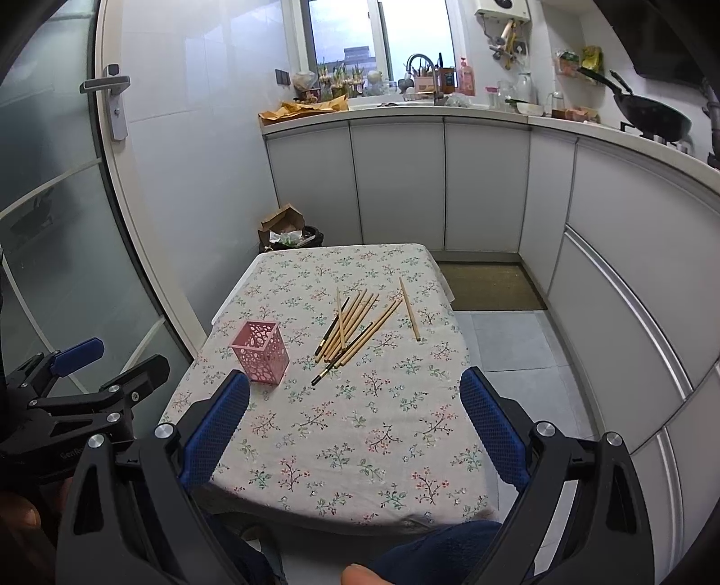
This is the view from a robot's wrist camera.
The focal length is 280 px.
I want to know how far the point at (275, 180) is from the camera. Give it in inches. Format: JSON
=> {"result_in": 48.3}
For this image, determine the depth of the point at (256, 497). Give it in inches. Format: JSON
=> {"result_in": 12.5}
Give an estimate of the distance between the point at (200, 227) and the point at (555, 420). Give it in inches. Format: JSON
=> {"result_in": 49.9}
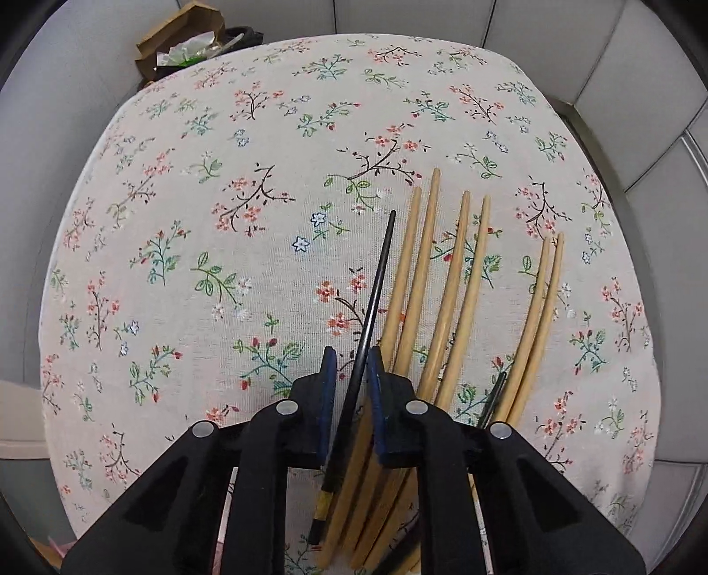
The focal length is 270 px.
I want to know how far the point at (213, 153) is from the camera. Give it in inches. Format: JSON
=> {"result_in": 6.9}
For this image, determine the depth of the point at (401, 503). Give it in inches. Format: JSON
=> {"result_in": 4.3}
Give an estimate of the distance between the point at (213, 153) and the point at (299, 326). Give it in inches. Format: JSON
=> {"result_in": 6.1}
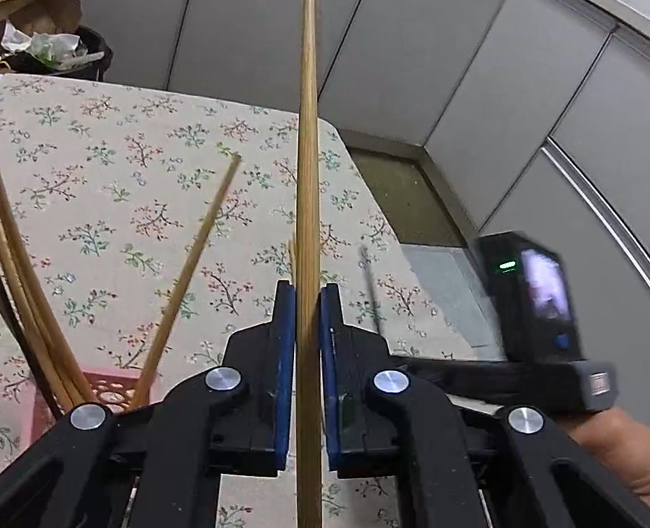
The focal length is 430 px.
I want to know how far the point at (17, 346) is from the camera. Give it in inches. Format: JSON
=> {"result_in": 11.3}
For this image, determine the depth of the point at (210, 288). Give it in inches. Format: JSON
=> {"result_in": 16.2}
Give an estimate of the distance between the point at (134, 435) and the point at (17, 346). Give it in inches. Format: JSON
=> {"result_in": 12.1}
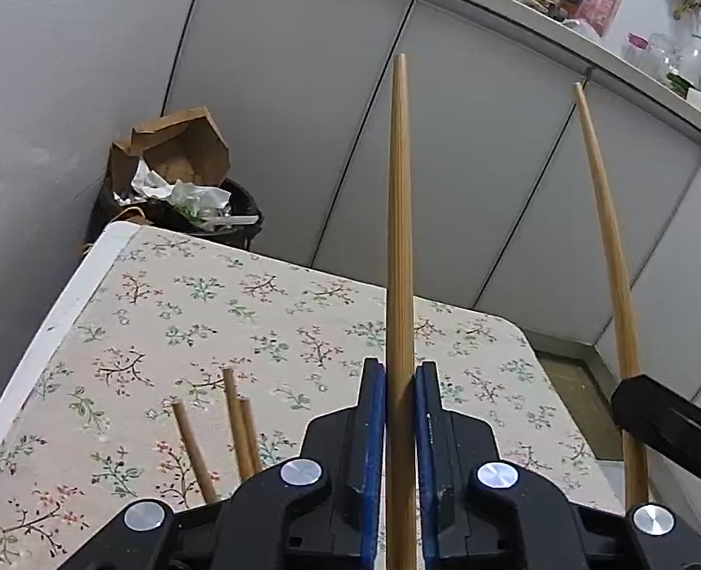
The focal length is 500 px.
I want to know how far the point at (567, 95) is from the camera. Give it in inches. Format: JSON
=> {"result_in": 36.6}
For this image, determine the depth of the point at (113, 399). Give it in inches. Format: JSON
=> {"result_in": 14.7}
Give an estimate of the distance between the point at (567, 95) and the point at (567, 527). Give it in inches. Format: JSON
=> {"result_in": 41.4}
